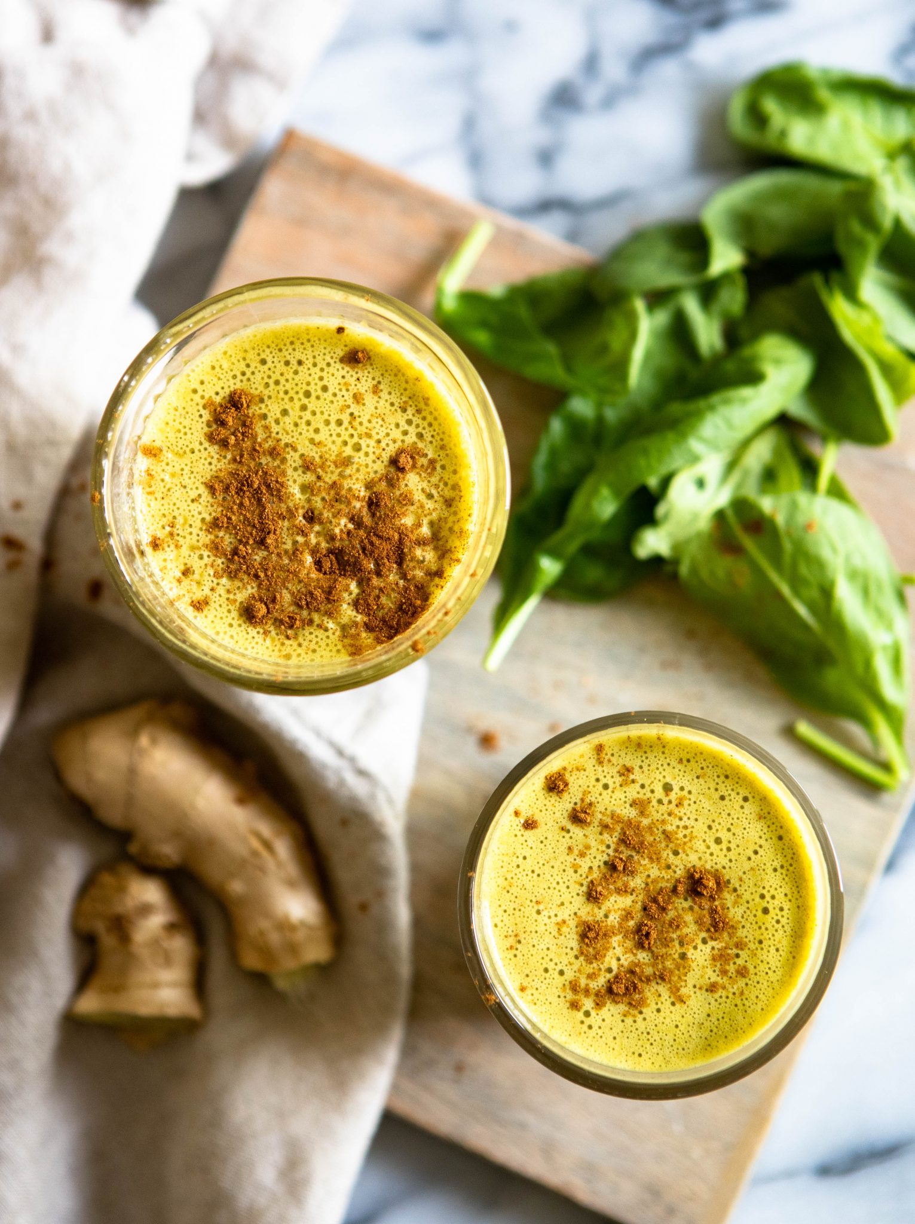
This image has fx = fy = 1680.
Operator: Let me know whether the knobby ginger piece at (202,828) is farther from the camera than 700 mm.
Robot: No
Operator: Which is at less depth: the glass rim at (454,585) or point (510,11)?
Robot: The glass rim at (454,585)
Operator: Between the glass rim at (454,585) and point (881,462), what's the distance?
Robot: About 110 mm
Operator: Could you tell me how far apart the knobby ginger piece at (202,828) and point (734,936) really are?
Robot: About 121 mm
Operator: Estimate how far from the lens the spinach leaf at (658,456) is.
Robot: About 356 mm
Operator: Tell me the distance from the viewpoint to point (881,462).
Robot: About 382 mm
